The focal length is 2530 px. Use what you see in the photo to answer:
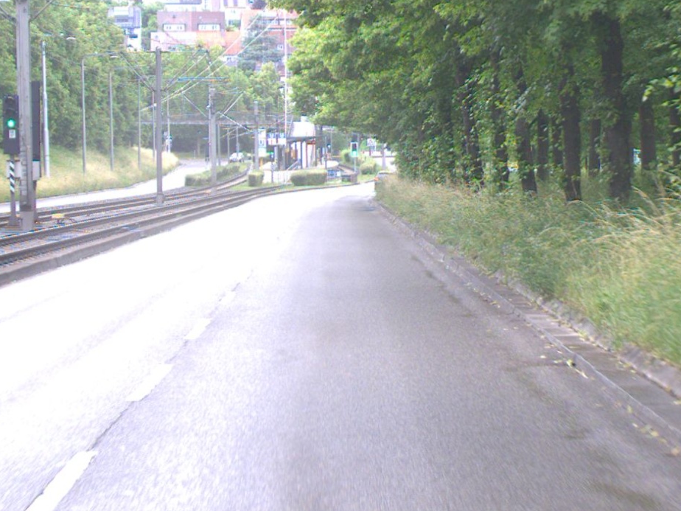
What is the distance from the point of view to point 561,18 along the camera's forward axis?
2968 centimetres

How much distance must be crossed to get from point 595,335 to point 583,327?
1105 mm

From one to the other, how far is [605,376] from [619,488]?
6.09 m

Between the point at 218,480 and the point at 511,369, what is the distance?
727 centimetres

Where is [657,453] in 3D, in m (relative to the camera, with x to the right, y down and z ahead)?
(1.68, 1.04, 13.40)

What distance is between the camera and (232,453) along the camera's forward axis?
13.3 meters

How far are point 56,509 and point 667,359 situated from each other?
23.6 feet

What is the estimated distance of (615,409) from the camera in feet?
52.6

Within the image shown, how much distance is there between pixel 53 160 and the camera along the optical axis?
6520 cm

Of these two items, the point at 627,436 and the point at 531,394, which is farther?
the point at 531,394

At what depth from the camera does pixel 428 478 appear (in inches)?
485

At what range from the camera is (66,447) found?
13.7 metres

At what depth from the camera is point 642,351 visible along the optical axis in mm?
18979

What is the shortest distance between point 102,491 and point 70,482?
510mm

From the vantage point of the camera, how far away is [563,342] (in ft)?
71.7

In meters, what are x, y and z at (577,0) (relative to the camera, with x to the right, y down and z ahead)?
(2.72, -2.91, 28.94)

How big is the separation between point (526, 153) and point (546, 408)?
36.0 m

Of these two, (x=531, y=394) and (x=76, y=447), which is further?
(x=531, y=394)

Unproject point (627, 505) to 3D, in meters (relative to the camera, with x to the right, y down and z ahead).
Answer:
(1.30, 1.12, 11.44)

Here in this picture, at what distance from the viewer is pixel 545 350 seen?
21.2m
